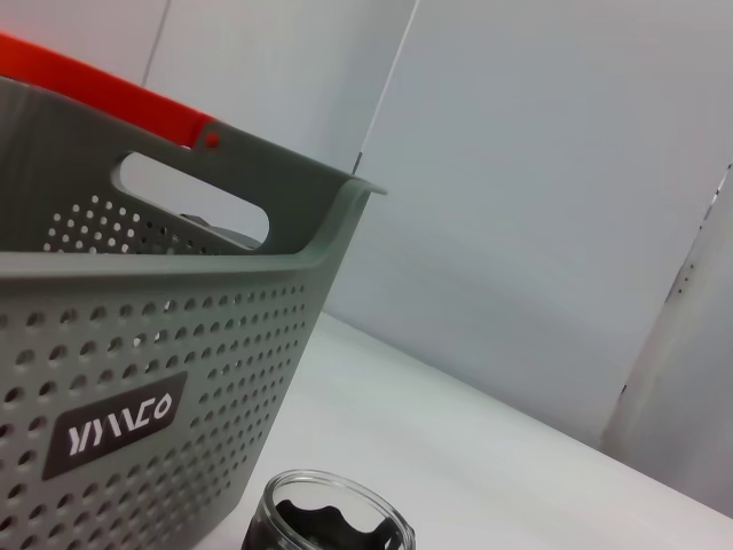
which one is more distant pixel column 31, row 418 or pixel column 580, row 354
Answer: pixel column 580, row 354
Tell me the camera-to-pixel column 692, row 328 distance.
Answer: 78.7 centimeters
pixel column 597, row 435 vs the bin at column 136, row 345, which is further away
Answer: pixel column 597, row 435
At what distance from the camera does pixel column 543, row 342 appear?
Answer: 81.5 centimeters
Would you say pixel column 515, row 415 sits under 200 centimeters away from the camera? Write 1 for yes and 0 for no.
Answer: 1
